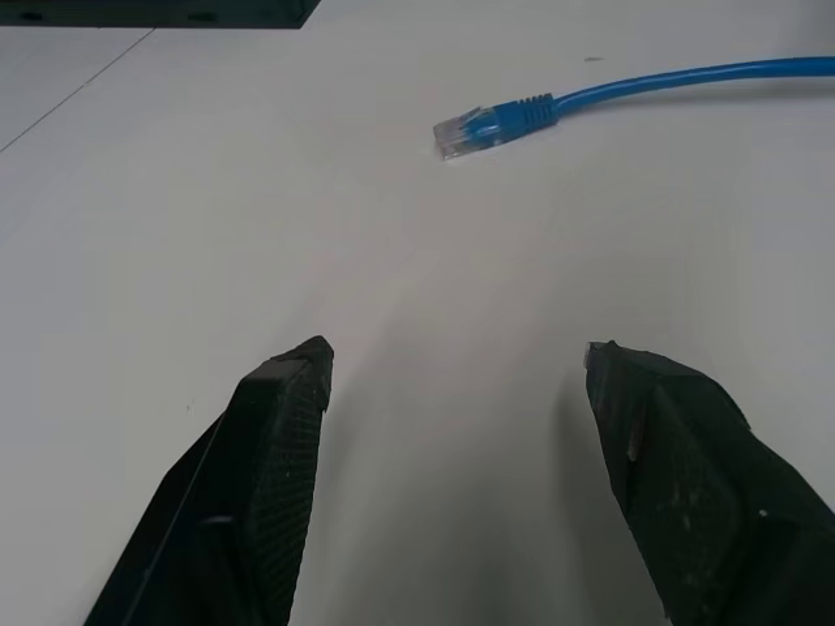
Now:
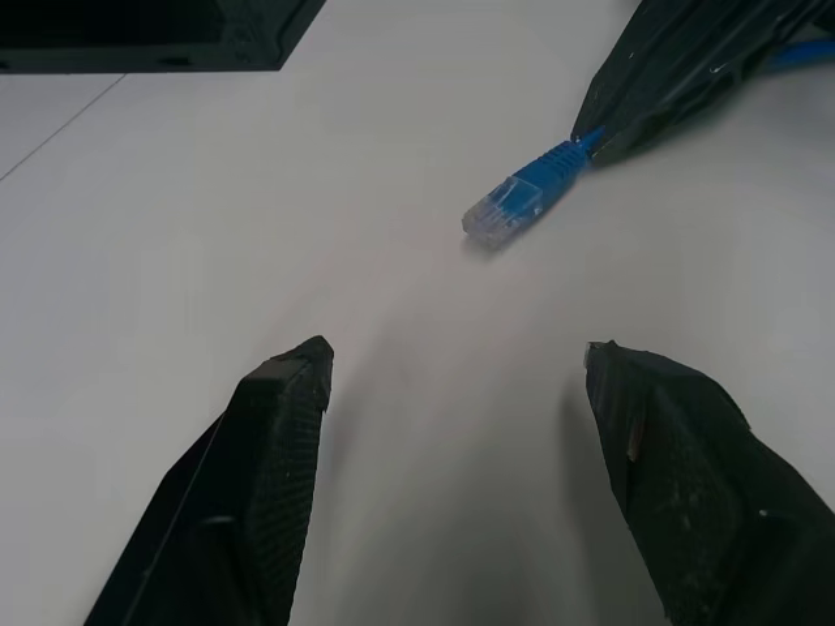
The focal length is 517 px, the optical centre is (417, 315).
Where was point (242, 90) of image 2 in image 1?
[264, 46]
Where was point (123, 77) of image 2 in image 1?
[150, 32]
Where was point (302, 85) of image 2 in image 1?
[321, 42]
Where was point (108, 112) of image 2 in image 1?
[136, 64]
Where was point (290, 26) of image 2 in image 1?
out of view
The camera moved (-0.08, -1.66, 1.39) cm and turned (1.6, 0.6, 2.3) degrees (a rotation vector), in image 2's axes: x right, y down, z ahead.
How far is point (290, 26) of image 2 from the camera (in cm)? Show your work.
Match in image 1: out of view, so can't triangulate
Depth ≈ 23.4 cm
